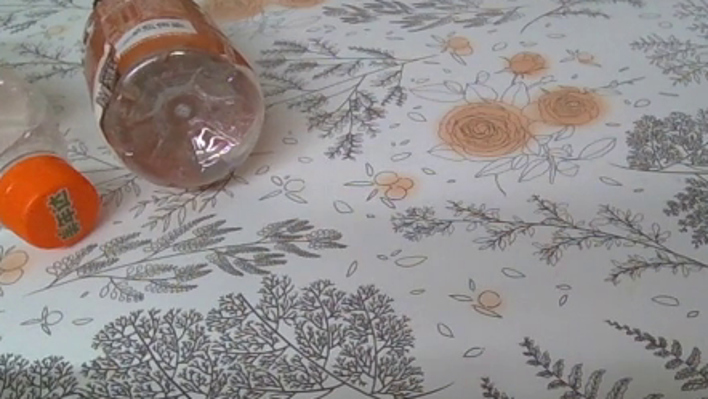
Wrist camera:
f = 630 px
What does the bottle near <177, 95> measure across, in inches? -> 2.1
